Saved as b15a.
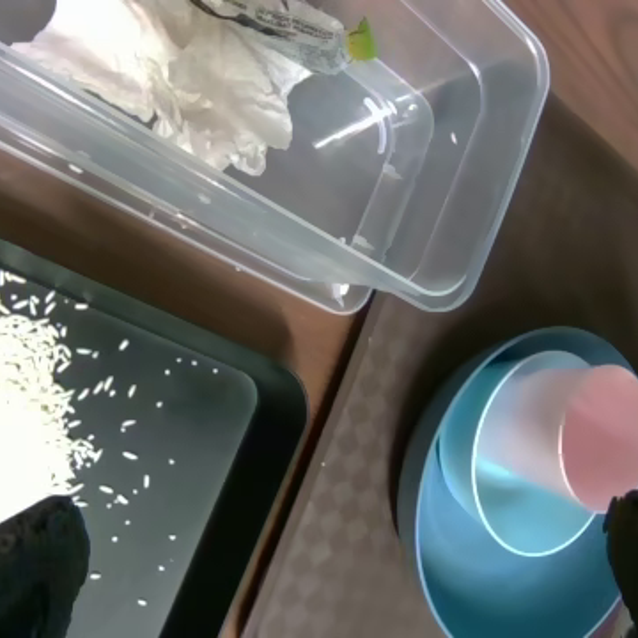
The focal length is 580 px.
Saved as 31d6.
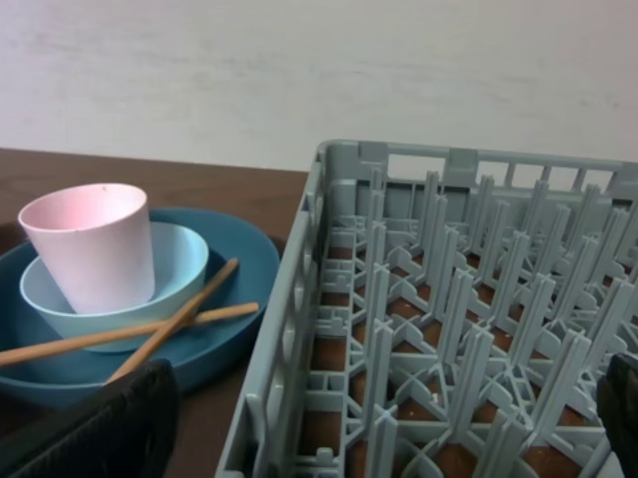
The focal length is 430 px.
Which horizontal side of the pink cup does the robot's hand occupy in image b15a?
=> left
